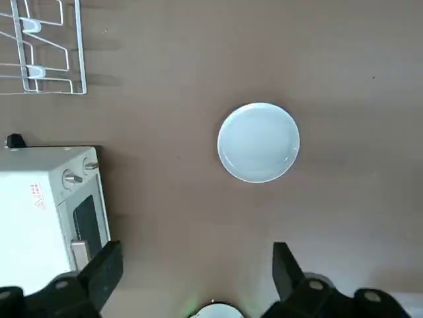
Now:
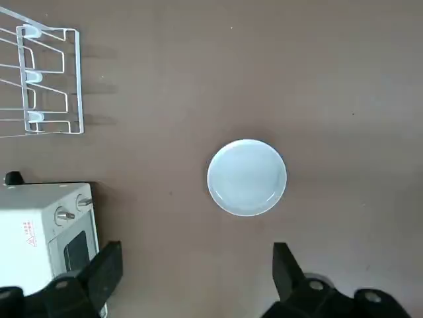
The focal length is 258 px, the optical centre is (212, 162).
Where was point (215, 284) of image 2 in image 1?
[222, 249]
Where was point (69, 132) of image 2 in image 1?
[70, 92]
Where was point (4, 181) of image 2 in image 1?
[6, 144]
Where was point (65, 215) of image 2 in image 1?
[72, 178]
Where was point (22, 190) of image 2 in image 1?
[26, 153]
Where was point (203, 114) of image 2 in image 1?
[215, 74]
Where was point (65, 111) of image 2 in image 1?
[66, 69]
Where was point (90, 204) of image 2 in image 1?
[97, 168]
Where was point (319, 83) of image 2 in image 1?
[341, 42]
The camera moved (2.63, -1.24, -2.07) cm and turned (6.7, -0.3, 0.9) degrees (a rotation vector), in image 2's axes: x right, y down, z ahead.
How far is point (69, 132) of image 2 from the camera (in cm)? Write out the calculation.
In image 1: (70, 92)
Lens distortion: small
Corrected for the turn = (70, 92) rotated by (-6.7, 0.3, -0.9) degrees = (74, 126)
Parallax in y = 126 − 132 = -6 px, too small to triangulate
Depth by eye ≈ 61.0 cm
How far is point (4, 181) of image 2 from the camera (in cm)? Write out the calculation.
In image 1: (6, 144)
Lens distortion: small
Corrected for the turn = (6, 144) rotated by (-6.7, 0.3, -0.9) degrees = (8, 177)
Parallax in x = 8 − 4 = 4 px, too small to triangulate
Depth by eye ≈ 61.9 cm
